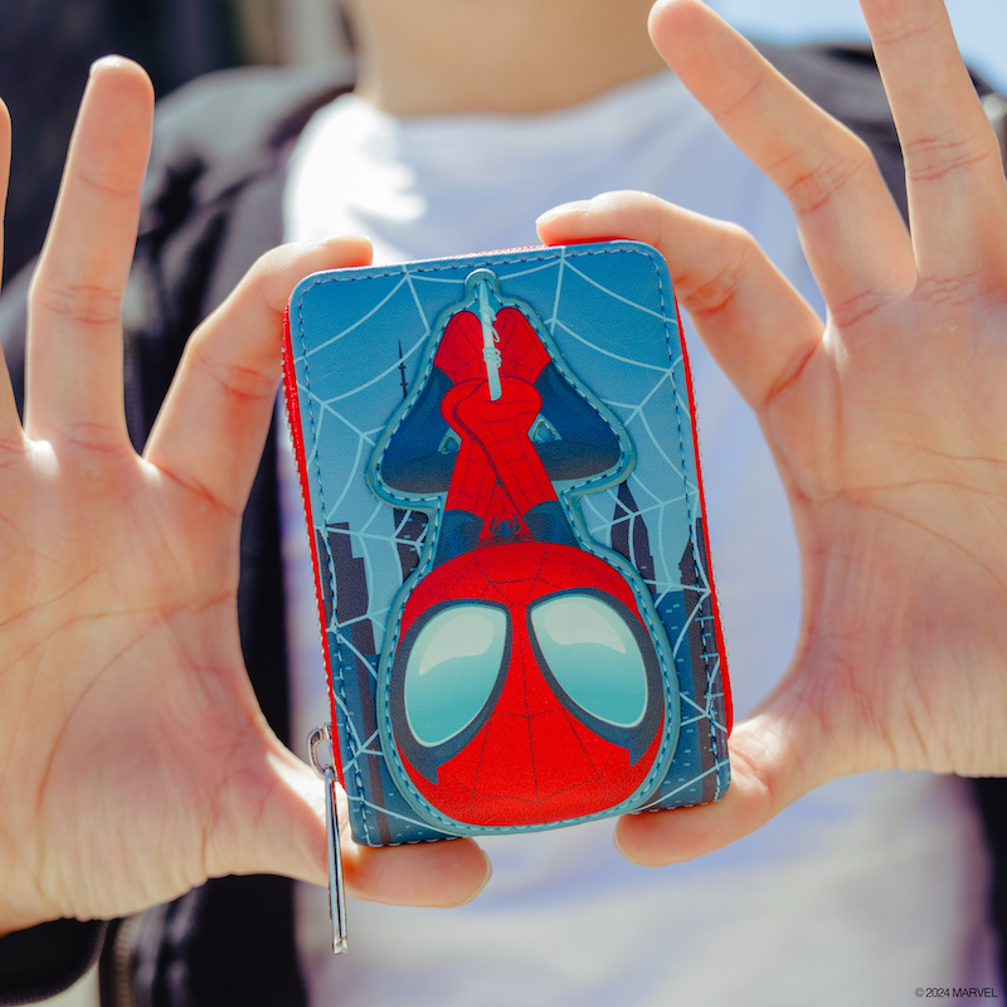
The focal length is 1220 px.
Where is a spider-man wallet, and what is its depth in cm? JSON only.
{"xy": [506, 544], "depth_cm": 23.1}
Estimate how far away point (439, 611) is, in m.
0.229
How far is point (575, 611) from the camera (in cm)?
22.8
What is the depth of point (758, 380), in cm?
27.0
